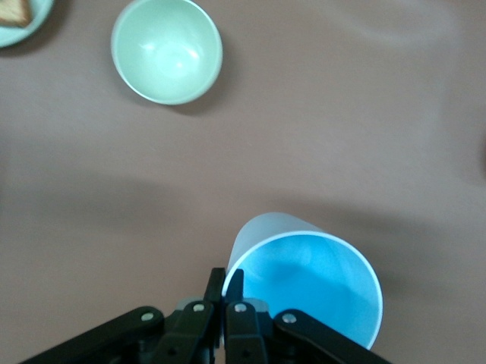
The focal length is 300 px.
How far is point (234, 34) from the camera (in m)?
0.426
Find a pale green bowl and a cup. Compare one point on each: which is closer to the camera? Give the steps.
Pale green bowl: at (165, 41), depth ≈ 41.2 cm
Cup: at (299, 267), depth ≈ 20.8 cm
Depths: 20.8 < 41.2
Answer: cup
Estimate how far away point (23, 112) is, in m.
0.413
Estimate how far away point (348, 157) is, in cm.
46.4
